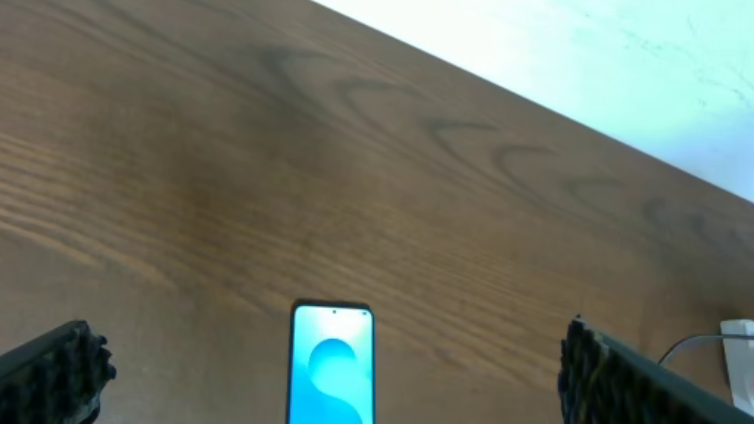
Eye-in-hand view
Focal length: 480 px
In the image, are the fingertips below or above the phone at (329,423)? above
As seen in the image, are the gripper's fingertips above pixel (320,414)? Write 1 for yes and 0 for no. 1
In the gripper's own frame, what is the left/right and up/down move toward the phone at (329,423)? 0.7cm to the left / 26.8cm down
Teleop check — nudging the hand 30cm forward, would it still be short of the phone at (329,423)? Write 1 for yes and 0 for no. 0
